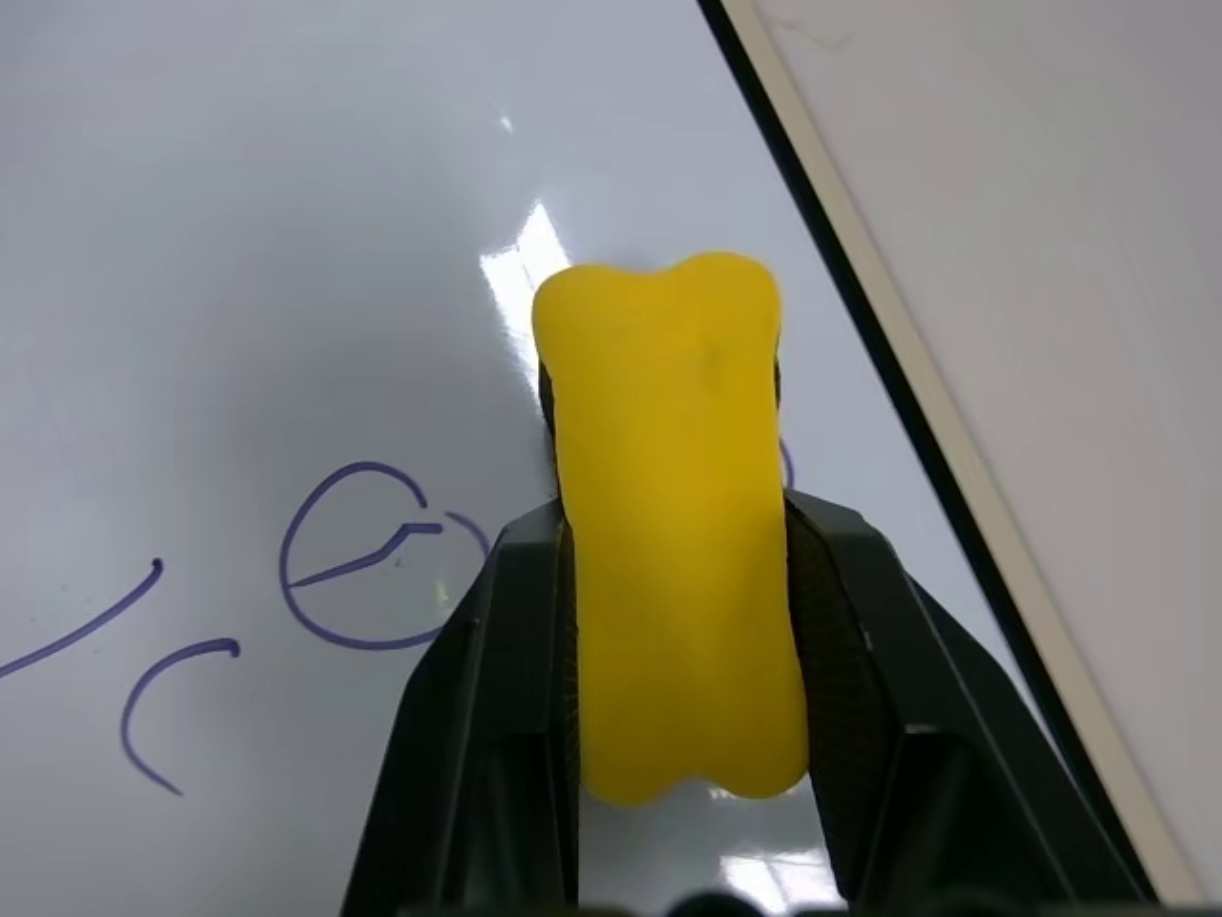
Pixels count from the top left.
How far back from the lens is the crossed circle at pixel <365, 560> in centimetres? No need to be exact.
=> I'd estimate 12 cm.
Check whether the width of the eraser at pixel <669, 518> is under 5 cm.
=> Yes.
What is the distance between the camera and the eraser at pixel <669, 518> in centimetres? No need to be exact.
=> Depth: 9 cm.
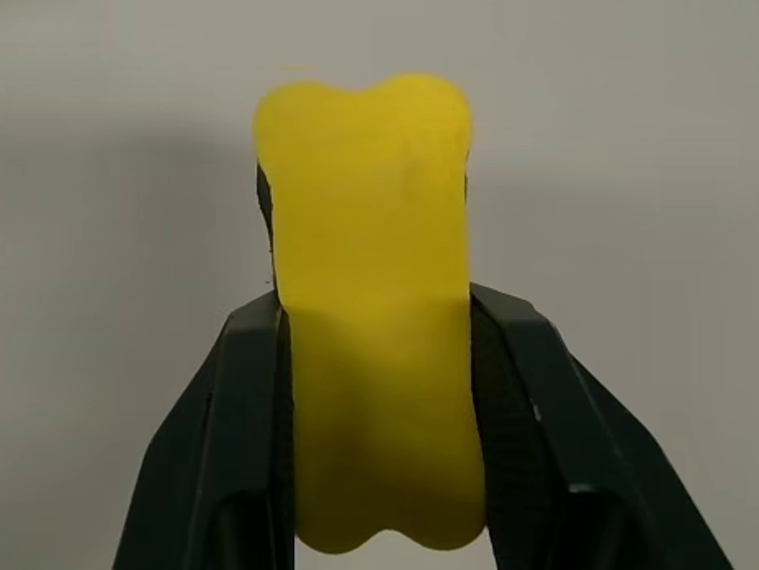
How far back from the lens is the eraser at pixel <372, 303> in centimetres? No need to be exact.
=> I'd estimate 9 cm.
